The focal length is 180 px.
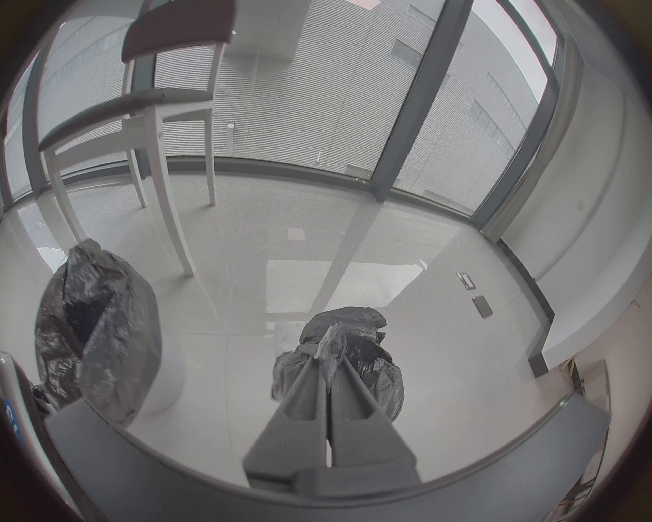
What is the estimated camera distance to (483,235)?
5.189 ft

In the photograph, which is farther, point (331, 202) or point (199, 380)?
point (331, 202)

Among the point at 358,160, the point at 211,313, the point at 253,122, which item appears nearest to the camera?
the point at 211,313

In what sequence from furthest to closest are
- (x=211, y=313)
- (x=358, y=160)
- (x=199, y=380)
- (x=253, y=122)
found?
(x=358, y=160), (x=253, y=122), (x=211, y=313), (x=199, y=380)

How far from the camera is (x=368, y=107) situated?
80.3 cm

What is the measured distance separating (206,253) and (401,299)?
0.69 m

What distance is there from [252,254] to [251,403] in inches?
16.71

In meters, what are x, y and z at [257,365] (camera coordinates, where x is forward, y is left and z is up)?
(0.346, 0.153, -0.232)

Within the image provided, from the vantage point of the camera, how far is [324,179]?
3.411ft

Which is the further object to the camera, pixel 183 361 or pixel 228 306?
pixel 228 306

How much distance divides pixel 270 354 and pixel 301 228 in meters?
0.49

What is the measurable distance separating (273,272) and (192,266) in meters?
0.24

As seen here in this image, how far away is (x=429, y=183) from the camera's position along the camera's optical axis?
1247 mm

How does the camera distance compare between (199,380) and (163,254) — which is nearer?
(199,380)

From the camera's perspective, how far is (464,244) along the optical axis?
118.0 cm

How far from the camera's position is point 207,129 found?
0.43 meters

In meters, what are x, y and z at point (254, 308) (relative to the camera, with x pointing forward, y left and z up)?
(0.437, 0.187, -0.122)

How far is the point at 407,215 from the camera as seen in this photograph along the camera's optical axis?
1.14 meters

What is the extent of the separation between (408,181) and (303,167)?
0.80 metres

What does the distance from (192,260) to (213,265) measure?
7.3 cm

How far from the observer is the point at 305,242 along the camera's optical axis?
2.174ft

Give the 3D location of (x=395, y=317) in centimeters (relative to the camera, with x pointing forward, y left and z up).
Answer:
(54.0, -23.1, -18.2)

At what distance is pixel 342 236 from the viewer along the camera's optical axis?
0.75 m
